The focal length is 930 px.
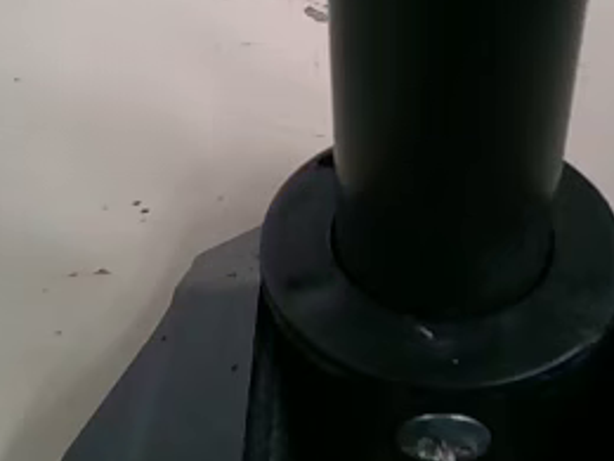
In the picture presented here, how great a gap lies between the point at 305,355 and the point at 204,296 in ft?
0.037

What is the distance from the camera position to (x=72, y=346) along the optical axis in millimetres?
105

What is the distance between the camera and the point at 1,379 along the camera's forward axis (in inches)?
4.07

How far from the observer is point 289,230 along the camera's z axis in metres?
0.077

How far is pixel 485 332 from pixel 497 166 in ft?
0.043

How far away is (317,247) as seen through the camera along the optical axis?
0.075 meters

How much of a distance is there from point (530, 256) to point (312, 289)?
0.017m

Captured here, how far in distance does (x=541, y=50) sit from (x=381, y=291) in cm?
2.2

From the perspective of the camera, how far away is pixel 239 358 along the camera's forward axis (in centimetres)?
6.9

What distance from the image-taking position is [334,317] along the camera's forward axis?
0.230ft

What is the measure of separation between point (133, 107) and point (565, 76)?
7.7cm

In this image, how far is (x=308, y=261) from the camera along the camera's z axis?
0.074 meters

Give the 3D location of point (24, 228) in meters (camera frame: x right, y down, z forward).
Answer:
(-0.034, 0.000, 0.115)

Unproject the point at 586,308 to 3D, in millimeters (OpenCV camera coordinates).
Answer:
(21, 6, 69)

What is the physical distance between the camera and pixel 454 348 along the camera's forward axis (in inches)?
2.65

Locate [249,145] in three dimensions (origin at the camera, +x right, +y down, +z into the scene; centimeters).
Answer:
(-0.7, -1.1, 12.2)

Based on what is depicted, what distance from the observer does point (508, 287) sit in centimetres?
6.9
